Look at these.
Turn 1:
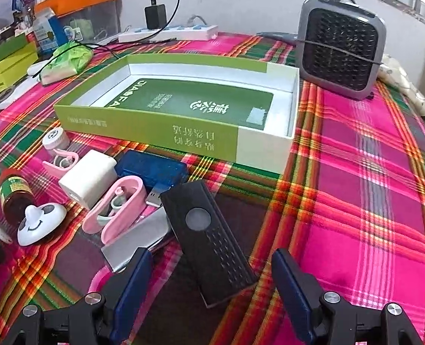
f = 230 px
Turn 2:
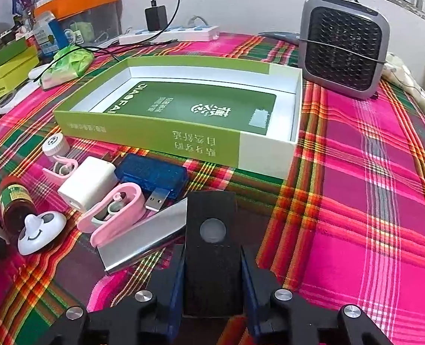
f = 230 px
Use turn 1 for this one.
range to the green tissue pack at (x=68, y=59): 34.2 centimeters
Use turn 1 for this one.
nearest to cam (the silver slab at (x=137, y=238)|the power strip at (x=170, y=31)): The silver slab
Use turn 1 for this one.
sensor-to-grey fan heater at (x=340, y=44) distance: 22.2 centimeters
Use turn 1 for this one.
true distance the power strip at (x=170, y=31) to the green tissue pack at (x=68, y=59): 23.5 centimeters
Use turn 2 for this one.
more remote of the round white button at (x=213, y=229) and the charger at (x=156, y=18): The charger
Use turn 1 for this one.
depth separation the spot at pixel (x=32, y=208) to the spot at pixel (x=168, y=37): 34.5 centimeters
